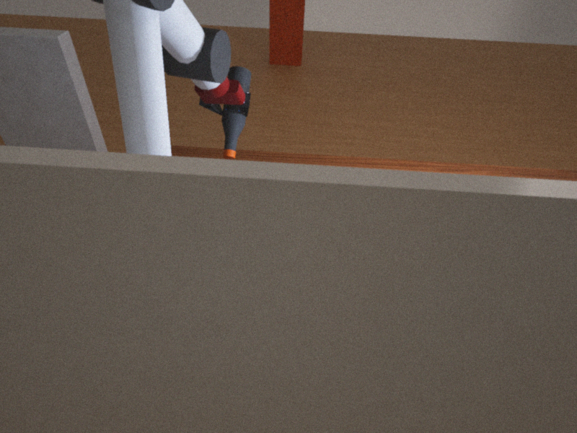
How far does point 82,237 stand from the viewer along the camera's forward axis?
300 millimetres

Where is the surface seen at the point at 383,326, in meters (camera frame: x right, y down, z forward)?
(0.088, 0.102, 0.357)

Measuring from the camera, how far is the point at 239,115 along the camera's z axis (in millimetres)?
959

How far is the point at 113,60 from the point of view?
555mm

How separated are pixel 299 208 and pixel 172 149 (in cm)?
113.8

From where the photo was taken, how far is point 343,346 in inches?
15.10

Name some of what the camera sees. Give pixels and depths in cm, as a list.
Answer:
- bottle (233, 114): 95.5 cm

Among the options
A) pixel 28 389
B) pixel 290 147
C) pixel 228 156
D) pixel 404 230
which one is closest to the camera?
pixel 404 230

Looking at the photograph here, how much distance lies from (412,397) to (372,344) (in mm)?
129

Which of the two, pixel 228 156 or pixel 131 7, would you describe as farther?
pixel 228 156

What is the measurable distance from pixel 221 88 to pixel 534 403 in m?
0.738

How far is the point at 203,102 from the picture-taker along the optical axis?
2.978 feet

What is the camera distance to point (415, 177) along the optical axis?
0.260 meters

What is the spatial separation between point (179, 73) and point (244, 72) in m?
0.296

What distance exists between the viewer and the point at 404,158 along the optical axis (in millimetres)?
2829

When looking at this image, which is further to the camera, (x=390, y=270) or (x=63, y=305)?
(x=63, y=305)

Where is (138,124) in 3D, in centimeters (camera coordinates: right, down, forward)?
(-23.0, -14.1, 59.2)

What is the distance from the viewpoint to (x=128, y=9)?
1.669 feet
